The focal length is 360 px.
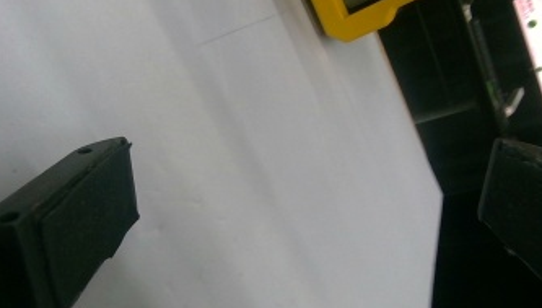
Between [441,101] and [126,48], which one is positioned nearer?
[126,48]

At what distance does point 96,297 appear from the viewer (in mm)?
100

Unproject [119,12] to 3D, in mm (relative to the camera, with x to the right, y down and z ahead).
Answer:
(-55, -51, 126)

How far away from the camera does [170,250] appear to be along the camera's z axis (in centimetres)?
12.1

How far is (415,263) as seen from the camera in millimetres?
320

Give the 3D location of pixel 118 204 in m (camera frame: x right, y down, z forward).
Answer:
(-0.034, 0.011, 0.080)

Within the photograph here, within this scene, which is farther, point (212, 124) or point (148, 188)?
point (212, 124)

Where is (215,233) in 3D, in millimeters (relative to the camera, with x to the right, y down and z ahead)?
(-21, 31, 139)

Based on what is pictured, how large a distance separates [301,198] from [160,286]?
0.316 feet

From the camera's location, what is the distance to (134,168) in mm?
118

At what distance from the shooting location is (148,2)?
0.138 metres

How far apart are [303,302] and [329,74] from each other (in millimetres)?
161

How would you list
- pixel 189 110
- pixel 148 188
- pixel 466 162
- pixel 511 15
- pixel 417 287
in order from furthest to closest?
pixel 466 162
pixel 511 15
pixel 417 287
pixel 189 110
pixel 148 188

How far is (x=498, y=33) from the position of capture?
1.267m

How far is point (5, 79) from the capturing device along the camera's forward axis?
0.093 m

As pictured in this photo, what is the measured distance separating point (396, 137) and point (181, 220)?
0.287 m

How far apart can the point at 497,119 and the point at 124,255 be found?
1272 millimetres

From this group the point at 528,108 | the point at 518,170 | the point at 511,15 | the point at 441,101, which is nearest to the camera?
the point at 518,170

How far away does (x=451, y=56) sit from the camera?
1.438 m

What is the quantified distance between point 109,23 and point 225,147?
0.065 m

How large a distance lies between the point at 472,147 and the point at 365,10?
1.645 meters

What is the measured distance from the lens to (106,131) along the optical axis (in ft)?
0.369

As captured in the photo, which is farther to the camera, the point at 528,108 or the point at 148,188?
the point at 528,108
